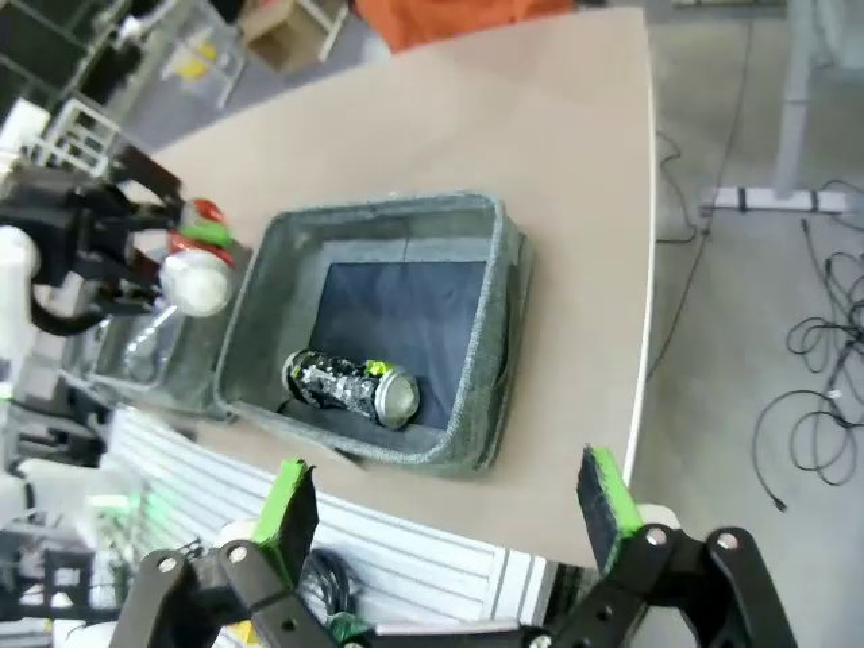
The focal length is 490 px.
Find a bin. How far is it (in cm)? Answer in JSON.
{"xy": [479, 366], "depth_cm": 36.5}
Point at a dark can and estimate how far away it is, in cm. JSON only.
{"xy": [348, 382], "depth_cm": 43.9}
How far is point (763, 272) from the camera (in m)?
1.10
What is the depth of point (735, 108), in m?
1.24
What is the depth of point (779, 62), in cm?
119.1
